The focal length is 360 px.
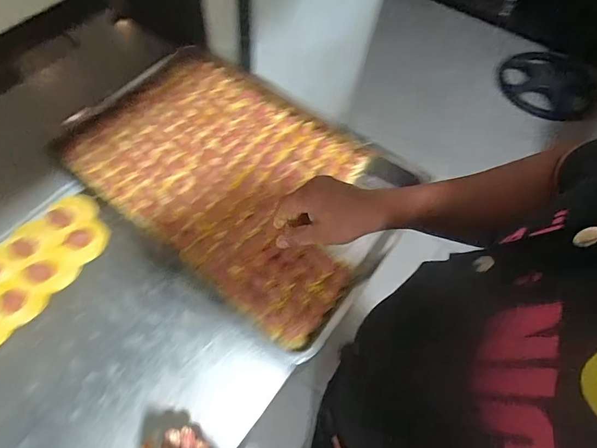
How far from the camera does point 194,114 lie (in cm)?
66.5

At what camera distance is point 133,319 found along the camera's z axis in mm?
516

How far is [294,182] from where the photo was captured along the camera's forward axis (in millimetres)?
615

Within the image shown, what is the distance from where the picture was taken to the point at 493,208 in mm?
412

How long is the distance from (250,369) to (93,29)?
2.761 ft

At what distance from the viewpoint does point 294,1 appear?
45.79 inches

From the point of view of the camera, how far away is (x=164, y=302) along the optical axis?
1.739 feet

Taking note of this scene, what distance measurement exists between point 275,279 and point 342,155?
26.4cm

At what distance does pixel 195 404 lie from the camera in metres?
0.47

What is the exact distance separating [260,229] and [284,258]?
6.3 cm

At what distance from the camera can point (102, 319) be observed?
51.0 cm

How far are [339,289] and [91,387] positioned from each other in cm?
37.6

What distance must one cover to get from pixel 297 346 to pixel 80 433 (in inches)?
12.14

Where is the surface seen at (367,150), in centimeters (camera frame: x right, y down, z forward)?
(12.1, -13.1, 65.3)

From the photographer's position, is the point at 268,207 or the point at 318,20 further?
the point at 318,20

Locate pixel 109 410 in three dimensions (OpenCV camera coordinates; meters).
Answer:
(-0.255, 0.253, 0.456)

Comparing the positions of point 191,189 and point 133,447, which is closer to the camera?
point 133,447

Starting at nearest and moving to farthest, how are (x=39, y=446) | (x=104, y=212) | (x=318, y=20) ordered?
1. (x=39, y=446)
2. (x=104, y=212)
3. (x=318, y=20)

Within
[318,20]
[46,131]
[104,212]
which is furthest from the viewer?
[318,20]

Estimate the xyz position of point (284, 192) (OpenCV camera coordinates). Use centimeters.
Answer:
(-2.5, -5.4, 61.0)

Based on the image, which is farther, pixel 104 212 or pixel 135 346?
pixel 104 212

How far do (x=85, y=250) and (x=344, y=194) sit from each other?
426 millimetres

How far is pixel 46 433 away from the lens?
1.420 feet
